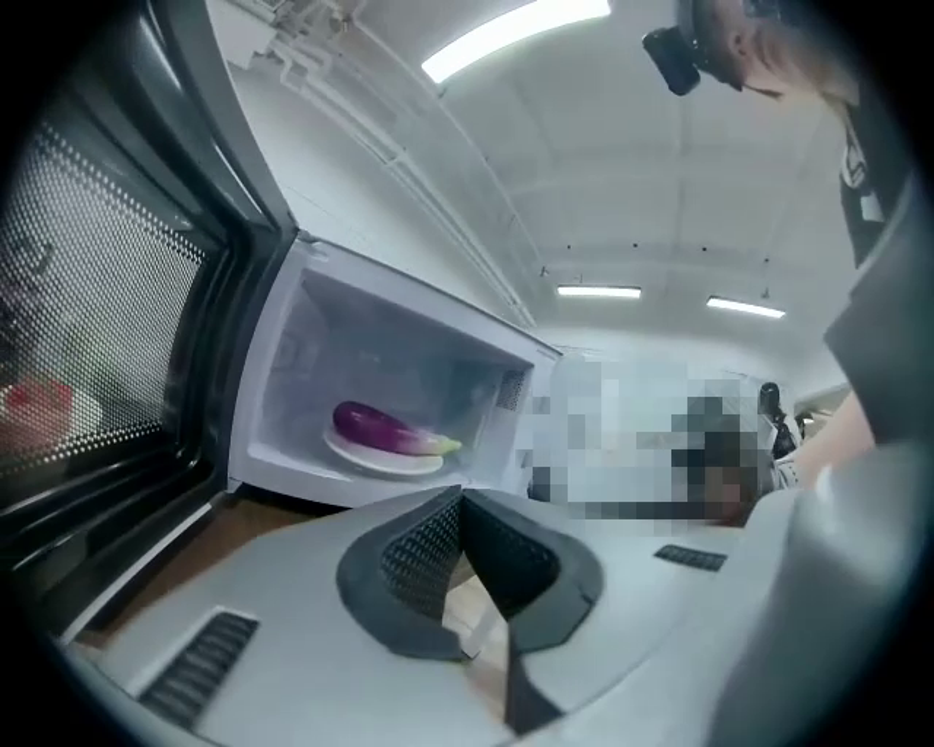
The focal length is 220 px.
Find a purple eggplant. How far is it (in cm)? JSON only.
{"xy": [361, 423], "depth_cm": 23.8}
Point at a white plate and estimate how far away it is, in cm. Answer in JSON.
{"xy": [387, 463], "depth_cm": 22.1}
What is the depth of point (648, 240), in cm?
239.3
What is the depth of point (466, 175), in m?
2.10
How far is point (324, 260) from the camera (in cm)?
16.3
